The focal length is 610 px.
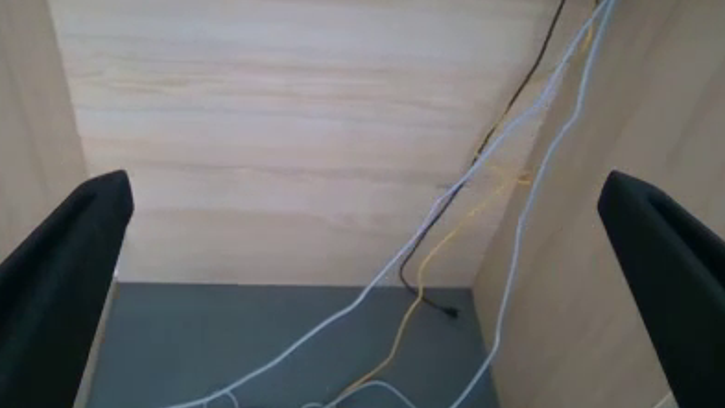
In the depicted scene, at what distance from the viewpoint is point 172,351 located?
1.05 m

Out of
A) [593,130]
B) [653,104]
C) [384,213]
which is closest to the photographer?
[653,104]

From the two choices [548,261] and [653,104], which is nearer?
[653,104]

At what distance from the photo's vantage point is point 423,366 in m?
1.11

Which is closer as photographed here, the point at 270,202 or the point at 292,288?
the point at 270,202

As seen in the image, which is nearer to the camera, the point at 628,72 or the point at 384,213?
the point at 628,72

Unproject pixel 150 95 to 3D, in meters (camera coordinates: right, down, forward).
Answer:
(-0.295, -0.149, 0.869)

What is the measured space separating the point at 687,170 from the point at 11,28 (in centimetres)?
73.1

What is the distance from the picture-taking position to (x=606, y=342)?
81.3cm

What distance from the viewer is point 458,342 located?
115.2cm

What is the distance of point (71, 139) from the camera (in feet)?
2.82

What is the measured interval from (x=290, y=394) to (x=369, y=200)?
348mm

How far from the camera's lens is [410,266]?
1181 mm

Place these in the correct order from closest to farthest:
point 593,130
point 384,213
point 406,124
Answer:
point 593,130 → point 406,124 → point 384,213

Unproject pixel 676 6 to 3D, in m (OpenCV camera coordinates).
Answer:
(0.339, -0.213, 0.713)

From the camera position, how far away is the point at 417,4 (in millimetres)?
823

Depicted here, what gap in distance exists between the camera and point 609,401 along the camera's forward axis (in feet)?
2.62

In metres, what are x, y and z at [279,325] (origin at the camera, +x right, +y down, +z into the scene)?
(-0.148, 0.223, 1.116)

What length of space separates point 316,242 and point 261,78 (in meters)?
0.35

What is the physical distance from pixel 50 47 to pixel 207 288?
522 mm

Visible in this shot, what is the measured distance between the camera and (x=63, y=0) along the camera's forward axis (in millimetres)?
765

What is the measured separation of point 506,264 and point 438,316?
0.556 feet

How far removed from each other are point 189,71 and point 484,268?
64.9 centimetres
